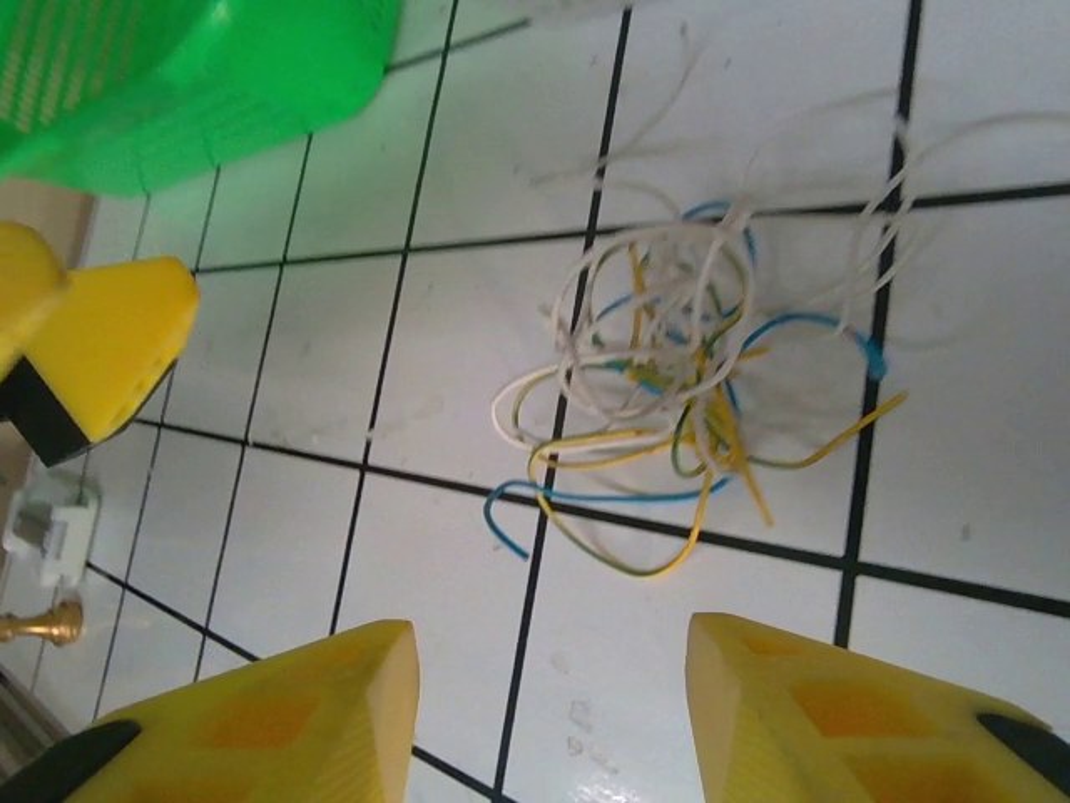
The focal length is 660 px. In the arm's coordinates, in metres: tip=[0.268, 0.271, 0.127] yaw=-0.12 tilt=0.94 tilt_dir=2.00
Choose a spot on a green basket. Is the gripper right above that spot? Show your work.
Green basket: pixel (127, 96)
Where the gripper would land: (789, 627)
Offset right in the picture ≈ -0.216 m
Offset up in the picture ≈ 0.218 m
Picture right, in the arm's axes = (cos(yaw), sin(yaw)) = (cos(-0.12), sin(-0.12)) = (0.993, -0.120)
Picture up, in the arm's axes = (-sin(yaw), cos(yaw)) = (0.120, 0.993)
Move = offset right × picture right + offset up × picture up = -0.216 × (0.993, -0.120) + 0.218 × (0.120, 0.993) = (-0.188, 0.242) m
Goal = tip + move = (0.268, 0.271) + (-0.188, 0.242) = (0.080, 0.513) m
Distance to move = √((-0.188)² + 0.242²) = 0.306 m
Lined up (within 0.02 m)? 0.306 ≥ 0.02, so no
